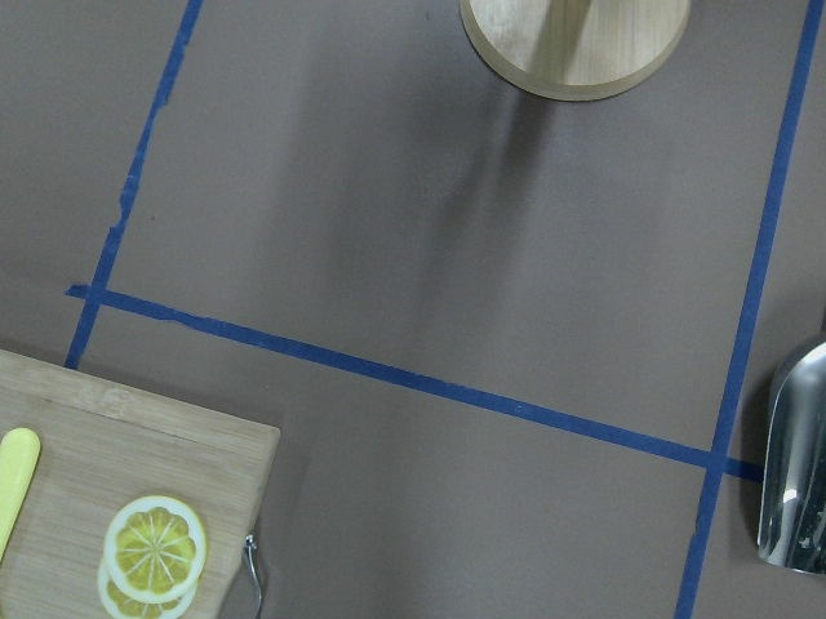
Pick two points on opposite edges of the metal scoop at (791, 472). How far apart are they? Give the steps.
Actual span ~ 12.5 cm
Opposite edges: (791, 352), (791, 568)
Span in the image = 568 - 352 = 216 px
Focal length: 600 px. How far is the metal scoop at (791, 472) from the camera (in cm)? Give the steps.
Depth = focal length * actual span / span in the image = 600 * 12.5 / 216 = 34.7 cm
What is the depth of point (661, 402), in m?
0.365
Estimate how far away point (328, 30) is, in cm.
39.6
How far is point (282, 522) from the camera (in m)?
0.361
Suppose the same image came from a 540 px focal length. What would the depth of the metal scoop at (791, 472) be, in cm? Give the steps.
Depth = focal length * actual span / span in the image = 540 * 12.5 / 216 = 31.2 cm
